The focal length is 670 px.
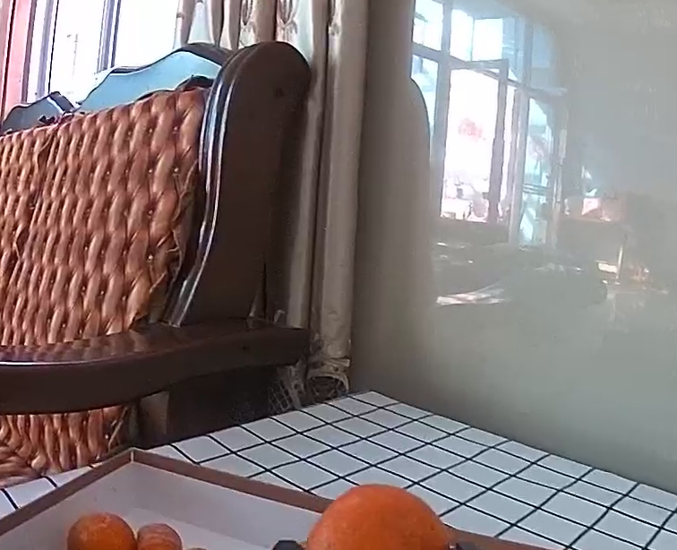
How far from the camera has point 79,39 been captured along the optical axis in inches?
72.52

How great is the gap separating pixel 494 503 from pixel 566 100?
0.40 metres

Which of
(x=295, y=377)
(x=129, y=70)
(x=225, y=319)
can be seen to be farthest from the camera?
(x=129, y=70)

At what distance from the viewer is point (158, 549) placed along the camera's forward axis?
0.36 metres

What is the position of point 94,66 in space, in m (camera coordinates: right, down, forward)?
(-0.612, -0.545, 1.565)

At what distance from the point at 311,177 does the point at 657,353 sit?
444mm

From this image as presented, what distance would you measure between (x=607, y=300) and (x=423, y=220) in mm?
240

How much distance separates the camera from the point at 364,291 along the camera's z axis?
836mm

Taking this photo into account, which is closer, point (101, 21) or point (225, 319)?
point (225, 319)

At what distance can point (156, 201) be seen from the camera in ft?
2.56

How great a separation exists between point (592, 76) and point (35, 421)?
842mm

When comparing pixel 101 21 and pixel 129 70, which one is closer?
pixel 129 70

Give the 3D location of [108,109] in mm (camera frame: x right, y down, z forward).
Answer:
(-338, -255, 937)

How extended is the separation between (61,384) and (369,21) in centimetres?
56.7

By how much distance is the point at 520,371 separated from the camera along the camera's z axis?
685 millimetres

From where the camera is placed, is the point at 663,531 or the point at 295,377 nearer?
the point at 663,531

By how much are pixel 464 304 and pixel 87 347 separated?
40.5 centimetres

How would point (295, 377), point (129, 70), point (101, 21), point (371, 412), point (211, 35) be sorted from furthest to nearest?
point (101, 21)
point (129, 70)
point (211, 35)
point (295, 377)
point (371, 412)

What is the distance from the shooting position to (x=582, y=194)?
634 mm

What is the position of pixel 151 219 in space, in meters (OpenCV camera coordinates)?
(-0.221, -0.071, 0.777)

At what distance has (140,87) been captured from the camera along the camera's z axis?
0.96 meters

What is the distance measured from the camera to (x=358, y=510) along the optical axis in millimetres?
132

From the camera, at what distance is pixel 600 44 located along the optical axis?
2.009ft
